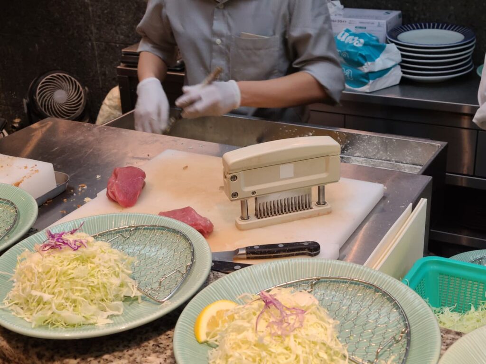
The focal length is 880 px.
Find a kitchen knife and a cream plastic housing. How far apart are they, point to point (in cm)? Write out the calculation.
Kitchen knife: at (270, 250), depth ≈ 132.7 cm
Cream plastic housing: at (281, 166), depth ≈ 138.6 cm
Offset in the image plane ≈ 13.0 cm
Depth offset = 138.6 − 132.7 = 5.9 cm
Total distance = √(offset in the image plane² + depth offset²) = √(13.0² + 5.9²) = 14.3 cm
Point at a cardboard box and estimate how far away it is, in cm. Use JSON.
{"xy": [366, 21], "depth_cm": 237.6}
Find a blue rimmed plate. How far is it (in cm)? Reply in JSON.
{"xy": [431, 34], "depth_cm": 237.8}
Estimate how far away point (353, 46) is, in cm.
225.8
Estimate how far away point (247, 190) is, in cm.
138.8
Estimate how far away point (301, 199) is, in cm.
143.3
